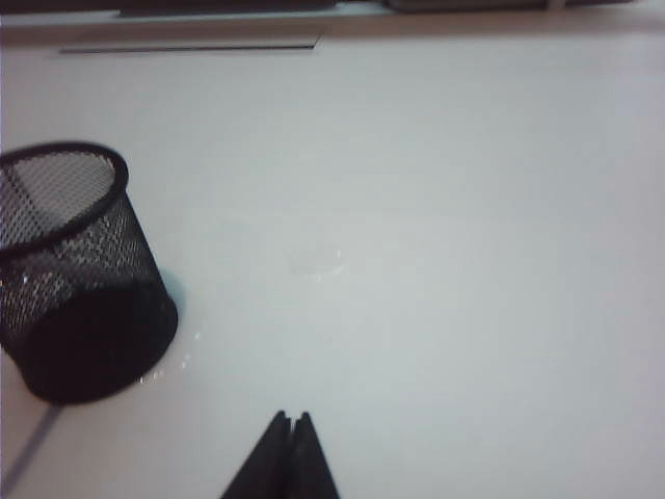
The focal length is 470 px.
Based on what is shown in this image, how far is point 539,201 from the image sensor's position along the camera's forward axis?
0.338 meters

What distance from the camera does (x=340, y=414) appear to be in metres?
0.225

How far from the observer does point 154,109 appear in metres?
0.499

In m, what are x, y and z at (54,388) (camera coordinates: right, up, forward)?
(-0.140, -0.069, 0.234)

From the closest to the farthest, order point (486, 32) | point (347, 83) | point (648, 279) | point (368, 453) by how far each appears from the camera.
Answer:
point (368, 453) → point (648, 279) → point (347, 83) → point (486, 32)

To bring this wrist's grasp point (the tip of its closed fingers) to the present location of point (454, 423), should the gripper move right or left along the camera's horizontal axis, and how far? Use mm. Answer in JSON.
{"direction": "right", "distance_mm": 62}

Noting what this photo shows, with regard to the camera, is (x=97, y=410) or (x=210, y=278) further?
(x=210, y=278)

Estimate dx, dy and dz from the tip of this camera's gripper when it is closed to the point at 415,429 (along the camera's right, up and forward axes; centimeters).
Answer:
(4.4, -4.6, 12.1)

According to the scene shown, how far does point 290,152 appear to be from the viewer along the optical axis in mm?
414

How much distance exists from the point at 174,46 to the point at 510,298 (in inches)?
23.00

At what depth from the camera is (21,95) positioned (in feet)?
1.822

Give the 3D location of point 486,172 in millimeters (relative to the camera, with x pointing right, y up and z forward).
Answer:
(116, 59, 370)

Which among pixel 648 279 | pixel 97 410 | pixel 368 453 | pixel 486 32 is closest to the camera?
pixel 368 453

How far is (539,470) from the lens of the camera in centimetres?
20.0

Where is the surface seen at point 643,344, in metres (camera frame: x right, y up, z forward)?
(0.157, -0.050, 0.244)

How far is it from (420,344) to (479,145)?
0.218 m

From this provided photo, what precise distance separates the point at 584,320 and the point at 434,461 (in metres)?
0.117

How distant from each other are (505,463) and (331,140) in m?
0.301

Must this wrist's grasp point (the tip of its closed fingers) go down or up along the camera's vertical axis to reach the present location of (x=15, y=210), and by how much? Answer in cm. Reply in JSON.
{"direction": "up", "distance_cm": 5.6}

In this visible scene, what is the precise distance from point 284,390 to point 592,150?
0.313 m

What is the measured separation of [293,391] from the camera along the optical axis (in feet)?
0.775

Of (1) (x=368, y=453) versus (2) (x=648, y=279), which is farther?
(2) (x=648, y=279)

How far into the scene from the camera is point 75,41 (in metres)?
0.702

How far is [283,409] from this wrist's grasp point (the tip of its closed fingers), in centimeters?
14.0

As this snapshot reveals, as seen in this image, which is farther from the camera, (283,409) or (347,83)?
(347,83)

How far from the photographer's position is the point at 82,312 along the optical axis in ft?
0.704

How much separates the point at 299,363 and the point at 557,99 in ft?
1.213
